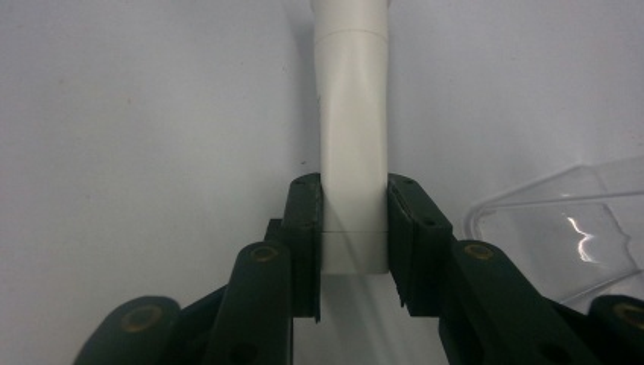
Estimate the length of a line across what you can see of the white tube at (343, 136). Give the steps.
Actual size ≈ 1.6 cm
Opposite edges: (320, 137), (384, 136)
Apparent size = √((384 - 320)² + (137 - 136)²) = 64 px
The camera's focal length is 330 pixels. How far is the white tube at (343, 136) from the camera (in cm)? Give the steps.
Distance = focal length × actual size / apparent size = 330 × 1.6 / 64 = 8.2 cm
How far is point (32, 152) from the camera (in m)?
0.101
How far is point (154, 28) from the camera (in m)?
0.110
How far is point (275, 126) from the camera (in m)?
0.110
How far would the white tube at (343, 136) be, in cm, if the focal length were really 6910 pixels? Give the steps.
Distance = focal length × actual size / apparent size = 6910 × 1.6 / 64 = 172.8 cm
